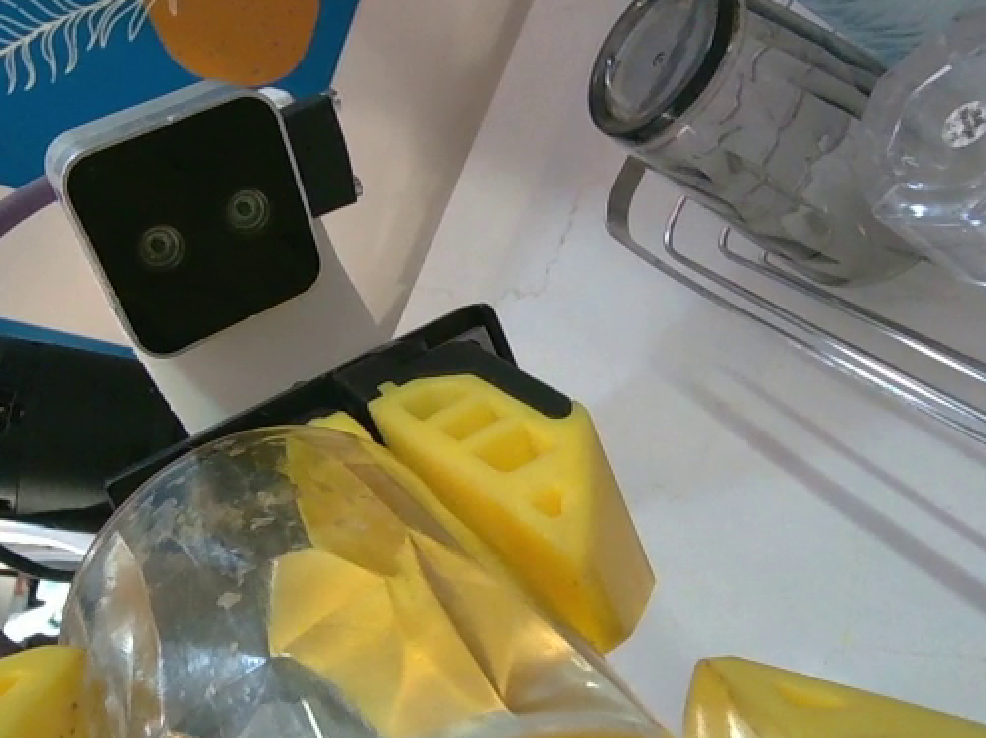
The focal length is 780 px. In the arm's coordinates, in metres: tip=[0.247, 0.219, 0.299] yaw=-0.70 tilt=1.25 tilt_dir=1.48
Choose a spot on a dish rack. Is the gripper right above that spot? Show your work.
Dish rack: pixel (923, 336)
Going straight down, the gripper lands at: (400, 689)
Gap right in the picture ≈ -0.052 m (measured parallel to the ground, though from here the point appears right of the landing spot)
Gap up in the picture ≈ 0.159 m
Picture right, in the arm's axes = (cos(yaw), sin(yaw)) = (cos(-0.70), sin(-0.70)) = (0.765, -0.644)
Picture up, in the arm's axes = (-sin(yaw), cos(yaw)) = (0.644, 0.765)
Move = gap right · picture right + gap up · picture up = -0.052 · (0.765, -0.644) + 0.159 · (0.644, 0.765) = (0.063, 0.155) m
Goal = tip + move = (0.247, 0.219) + (0.063, 0.155) = (0.310, 0.374) m
Length of the move = √(0.063² + 0.155²) = 0.167 m
Lined up (within 0.02 m)? 0.167 ≥ 0.02, so no
